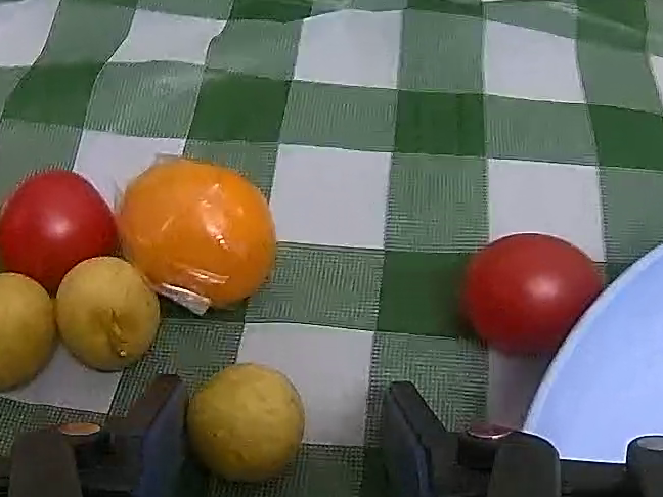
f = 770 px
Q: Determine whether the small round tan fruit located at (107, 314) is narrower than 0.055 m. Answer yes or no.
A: Yes.
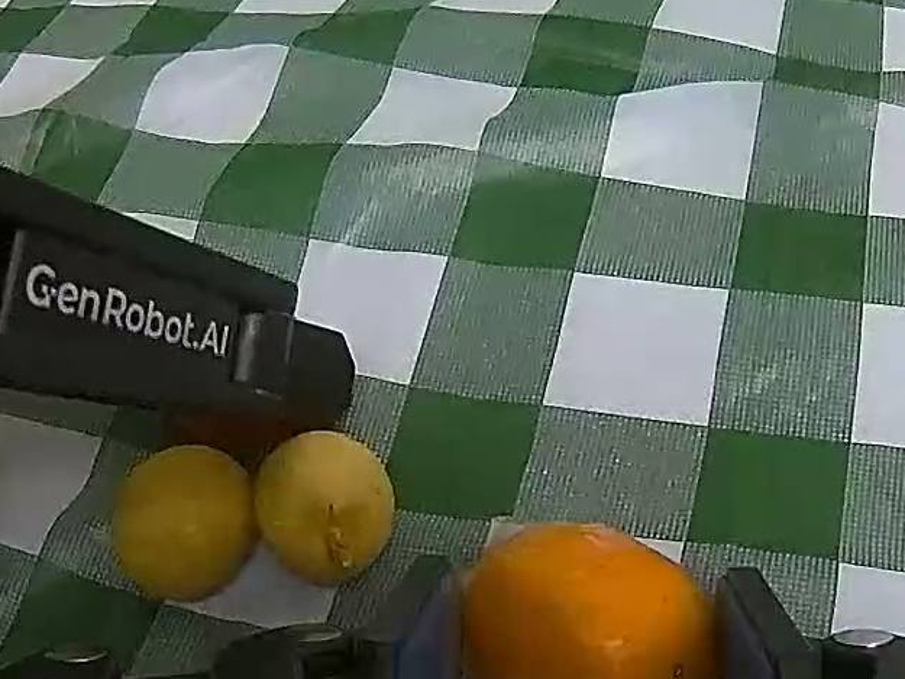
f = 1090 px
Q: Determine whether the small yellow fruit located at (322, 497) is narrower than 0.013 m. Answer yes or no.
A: No.
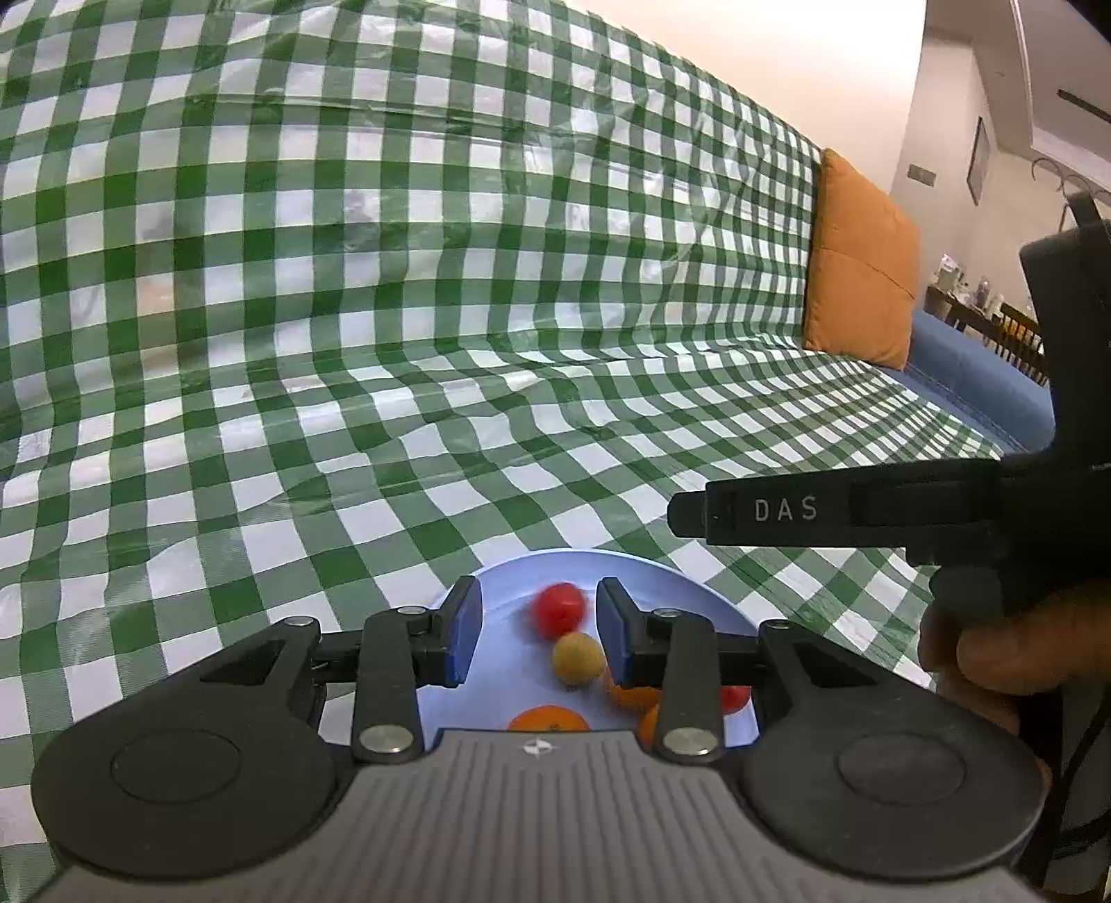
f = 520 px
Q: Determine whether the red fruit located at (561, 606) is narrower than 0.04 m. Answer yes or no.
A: Yes.
